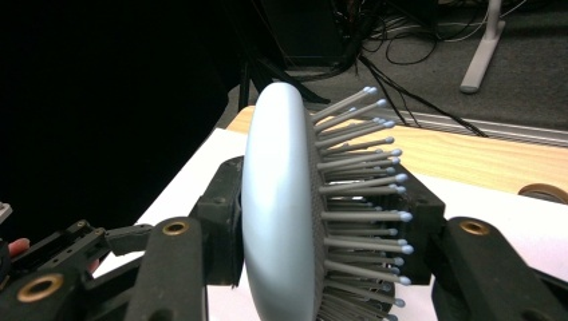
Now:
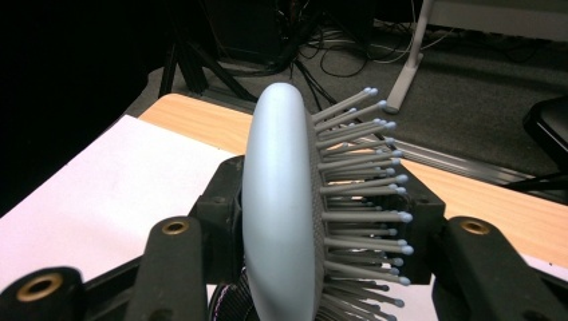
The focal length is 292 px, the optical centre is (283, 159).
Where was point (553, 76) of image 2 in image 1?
out of view
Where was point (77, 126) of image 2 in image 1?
[178, 145]
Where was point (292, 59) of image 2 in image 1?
[356, 56]
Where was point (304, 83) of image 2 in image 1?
[371, 77]
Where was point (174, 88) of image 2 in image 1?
[250, 102]
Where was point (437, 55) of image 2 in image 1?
[524, 18]
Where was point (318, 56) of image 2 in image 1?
[382, 48]
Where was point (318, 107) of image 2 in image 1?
[387, 99]
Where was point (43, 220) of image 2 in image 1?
[170, 210]
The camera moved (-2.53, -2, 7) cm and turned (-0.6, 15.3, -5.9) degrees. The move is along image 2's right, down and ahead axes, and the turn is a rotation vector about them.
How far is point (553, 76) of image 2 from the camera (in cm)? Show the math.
In image 1: out of view, so can't triangulate
Depth ≈ 141.5 cm
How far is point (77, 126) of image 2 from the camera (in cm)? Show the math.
In image 1: (178, 145)
Lens distortion: small
Without the rotation = (178, 145) rotated by (0.6, -15.3, 5.9) degrees = (81, 123)
Disparity in x = 81 − 77 = 4 px, too small to triangulate
Depth ≈ 103.0 cm
